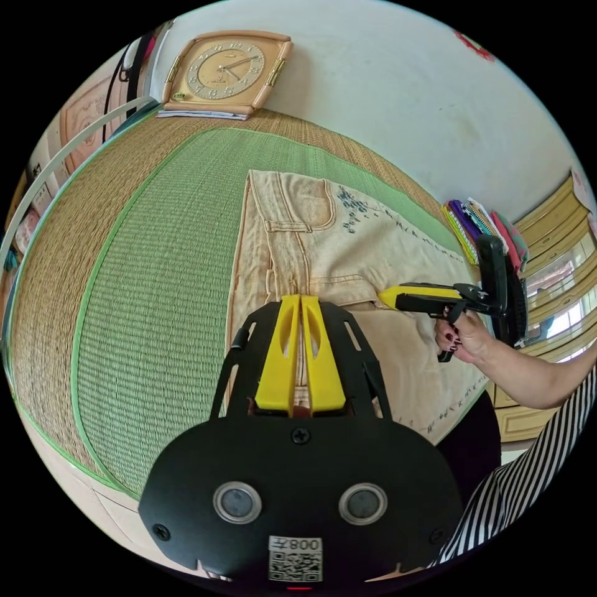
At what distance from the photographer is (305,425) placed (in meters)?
0.050

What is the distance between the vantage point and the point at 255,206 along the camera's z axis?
25.1cm

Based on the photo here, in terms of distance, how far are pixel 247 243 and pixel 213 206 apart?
0.091 m

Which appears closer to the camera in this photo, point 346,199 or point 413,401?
point 413,401

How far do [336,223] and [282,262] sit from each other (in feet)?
0.445

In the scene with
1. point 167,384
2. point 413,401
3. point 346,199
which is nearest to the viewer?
point 167,384

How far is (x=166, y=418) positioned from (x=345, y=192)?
484 millimetres

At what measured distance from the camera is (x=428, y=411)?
233mm

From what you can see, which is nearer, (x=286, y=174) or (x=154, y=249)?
(x=154, y=249)

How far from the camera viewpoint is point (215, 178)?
245 millimetres

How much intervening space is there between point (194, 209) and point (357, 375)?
293 mm

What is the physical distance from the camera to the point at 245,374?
0.072 meters

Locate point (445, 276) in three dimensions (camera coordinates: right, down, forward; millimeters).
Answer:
(445, -88, 437)

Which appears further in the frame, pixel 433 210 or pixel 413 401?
pixel 433 210

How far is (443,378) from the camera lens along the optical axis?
279 millimetres

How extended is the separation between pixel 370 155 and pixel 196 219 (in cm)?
80.2

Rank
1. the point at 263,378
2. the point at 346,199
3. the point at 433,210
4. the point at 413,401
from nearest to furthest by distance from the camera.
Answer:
the point at 263,378 < the point at 413,401 < the point at 346,199 < the point at 433,210

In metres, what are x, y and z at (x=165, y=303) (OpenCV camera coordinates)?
(-0.157, -0.002, 0.165)

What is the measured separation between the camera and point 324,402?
0.063 meters

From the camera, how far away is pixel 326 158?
0.401 m

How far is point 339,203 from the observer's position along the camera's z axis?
12.29 inches

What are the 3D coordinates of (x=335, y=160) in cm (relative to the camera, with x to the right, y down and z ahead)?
(10.0, -44.0, 42.3)

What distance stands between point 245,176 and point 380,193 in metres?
0.405
